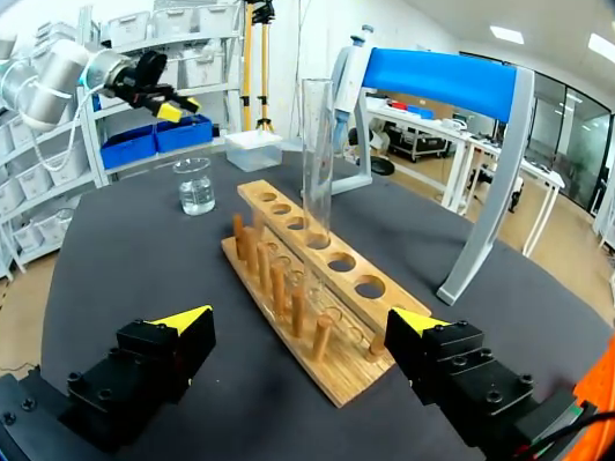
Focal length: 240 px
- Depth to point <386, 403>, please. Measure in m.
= 0.157
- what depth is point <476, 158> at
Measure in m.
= 2.031
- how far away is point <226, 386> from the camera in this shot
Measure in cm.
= 16.8
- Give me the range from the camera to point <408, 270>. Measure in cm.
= 29.0
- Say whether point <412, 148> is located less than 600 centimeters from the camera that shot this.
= Yes.
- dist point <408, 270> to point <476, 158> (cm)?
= 252.8
